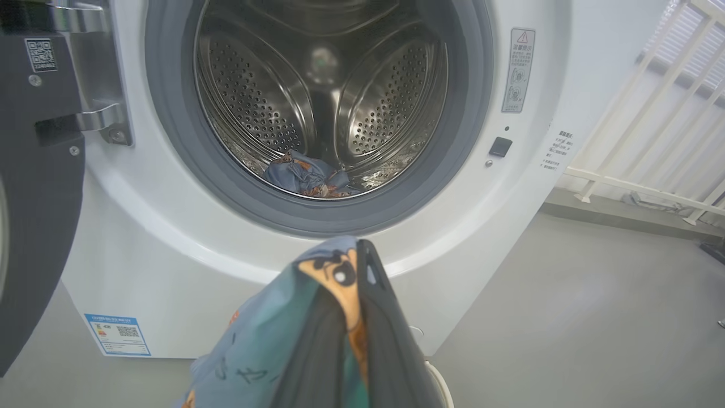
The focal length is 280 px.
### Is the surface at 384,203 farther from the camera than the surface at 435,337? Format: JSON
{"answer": false}

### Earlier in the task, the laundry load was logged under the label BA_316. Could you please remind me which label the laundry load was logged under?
The laundry load was logged under the label BA_316.

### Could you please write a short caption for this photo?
A gripper holds a patterned blue cloth in front of an open front-loading washing machine.

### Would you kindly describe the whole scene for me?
A white front-loading washing machine stands with its door open, and a blue patterned cloth lies inside its metal drum. In the foreground, a dark gripper holds another blue cloth with an orange cartoon-like design. A grey floor and white railings can be seen to the right.

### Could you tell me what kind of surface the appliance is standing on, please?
It is standing on a smooth, plain grey floor.

